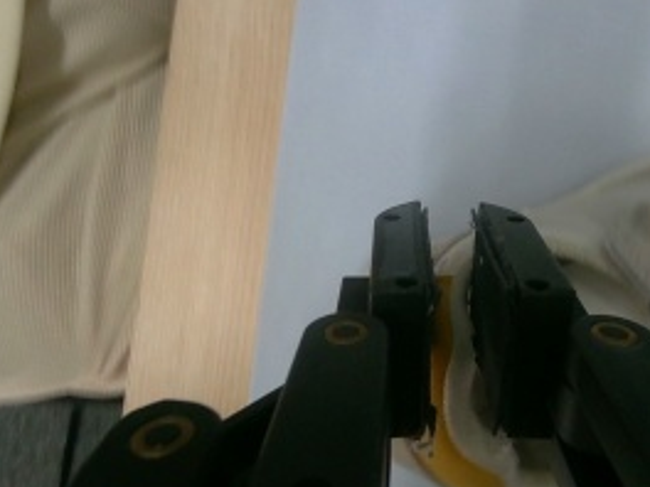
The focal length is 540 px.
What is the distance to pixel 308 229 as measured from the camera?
0.174 meters

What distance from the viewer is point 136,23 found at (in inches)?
9.74

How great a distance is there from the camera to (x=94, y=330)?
0.856ft

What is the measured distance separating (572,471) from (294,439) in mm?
39

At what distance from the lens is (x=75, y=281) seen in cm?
25.3

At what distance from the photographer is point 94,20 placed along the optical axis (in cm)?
24.1

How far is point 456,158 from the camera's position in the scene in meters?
0.170

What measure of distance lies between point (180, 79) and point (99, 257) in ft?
0.326

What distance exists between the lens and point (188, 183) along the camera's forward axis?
0.197m

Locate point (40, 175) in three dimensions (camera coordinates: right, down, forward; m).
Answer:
(-0.121, -0.030, 0.247)

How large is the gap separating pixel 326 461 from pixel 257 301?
144mm

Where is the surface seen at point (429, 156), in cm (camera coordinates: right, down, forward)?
(3.4, -2.8, 17.1)

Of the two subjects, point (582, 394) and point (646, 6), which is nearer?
point (582, 394)

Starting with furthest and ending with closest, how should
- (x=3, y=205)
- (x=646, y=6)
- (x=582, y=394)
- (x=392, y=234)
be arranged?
(x=3, y=205) > (x=646, y=6) > (x=392, y=234) > (x=582, y=394)

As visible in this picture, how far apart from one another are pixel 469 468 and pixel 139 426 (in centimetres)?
6.2

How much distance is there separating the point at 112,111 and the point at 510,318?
0.231 metres

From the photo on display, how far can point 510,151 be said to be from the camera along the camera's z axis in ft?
0.556

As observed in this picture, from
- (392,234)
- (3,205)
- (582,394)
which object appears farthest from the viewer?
(3,205)

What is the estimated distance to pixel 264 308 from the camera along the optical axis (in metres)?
0.178

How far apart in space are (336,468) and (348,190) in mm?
126

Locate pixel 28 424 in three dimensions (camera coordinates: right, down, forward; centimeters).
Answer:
(-48.2, 29.7, 96.0)

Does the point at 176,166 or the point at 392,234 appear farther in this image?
the point at 176,166
